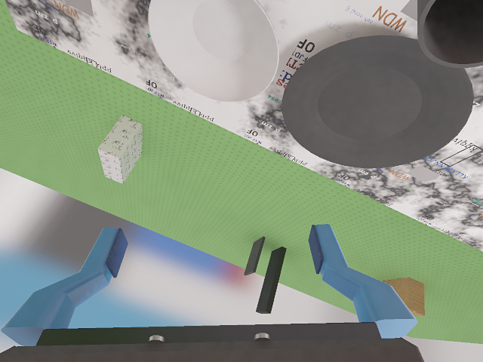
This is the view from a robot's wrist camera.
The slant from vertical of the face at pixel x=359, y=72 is 89 deg.
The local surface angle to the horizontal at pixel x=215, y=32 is 0 deg.
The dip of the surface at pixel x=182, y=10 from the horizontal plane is 31 deg.
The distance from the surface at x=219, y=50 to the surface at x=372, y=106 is 20 centimeters.
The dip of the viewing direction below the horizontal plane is 29 deg.
